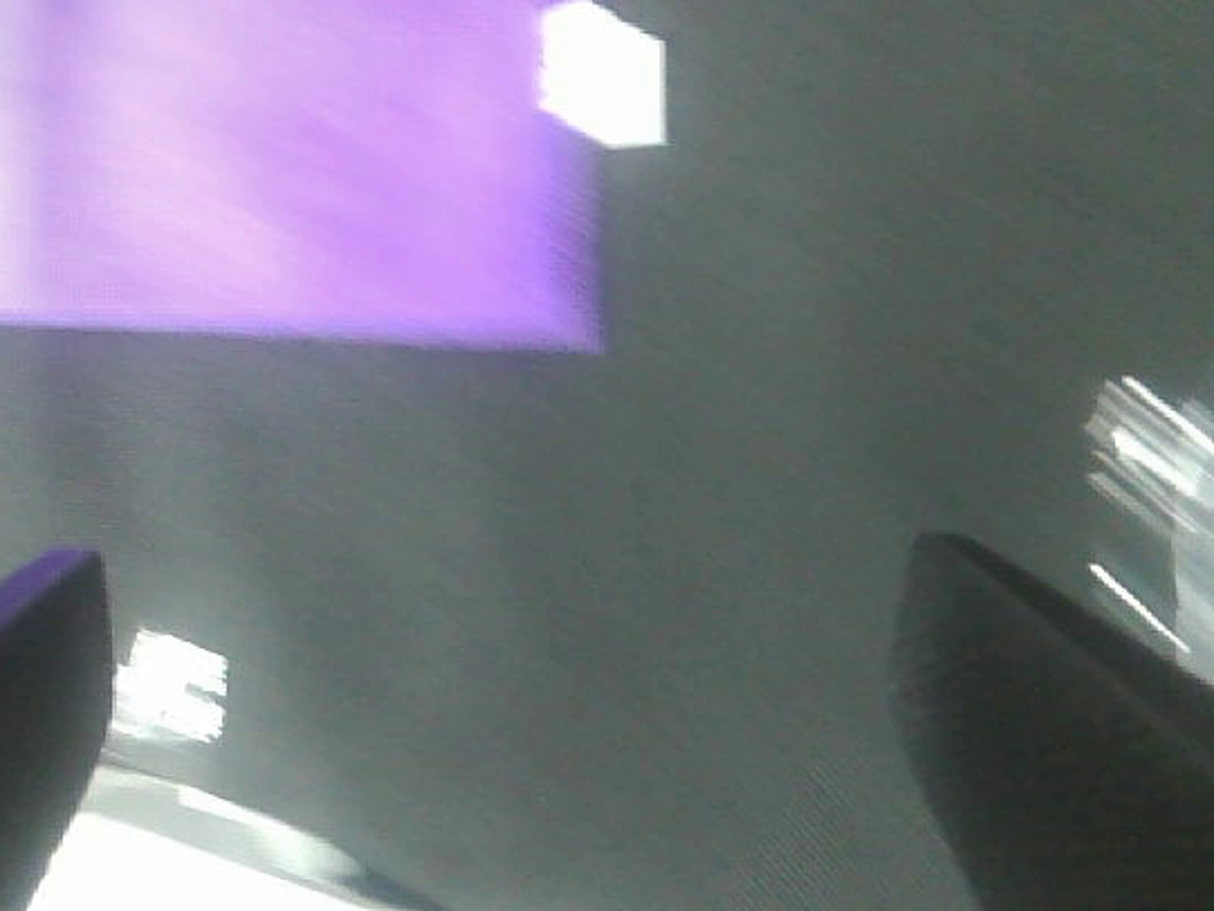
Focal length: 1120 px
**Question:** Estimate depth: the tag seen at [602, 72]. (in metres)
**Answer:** 0.279m

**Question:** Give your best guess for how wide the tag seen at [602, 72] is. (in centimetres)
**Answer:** 3.3cm

